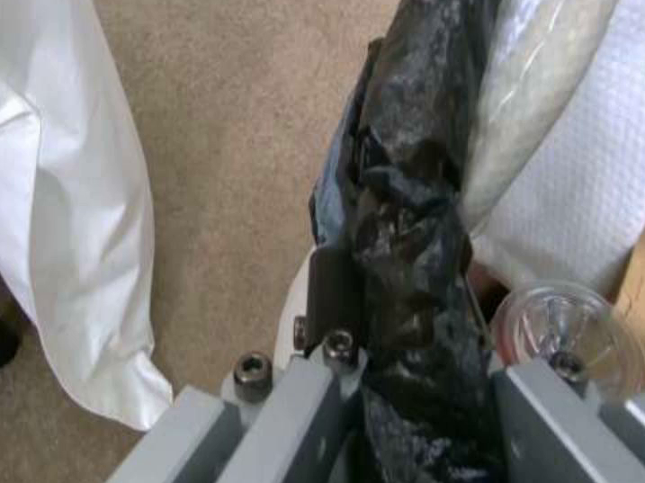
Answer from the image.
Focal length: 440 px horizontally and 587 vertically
Question: Check whether the distance from the camera to the surface at column 183, row 123 exceeds 30 cm.
[A] Yes
[B] No
Answer: A

Question: How much farther off is the surface at column 43, row 471 than the surface at column 509, row 277?
[A] 10 cm
[B] 15 cm
[C] 6 cm
Answer: B

Question: How far is the surface at column 261, row 119 from where the picture was taken?
[A] 80 cm
[B] 52 cm
[C] 34 cm
[D] 22 cm
Answer: B

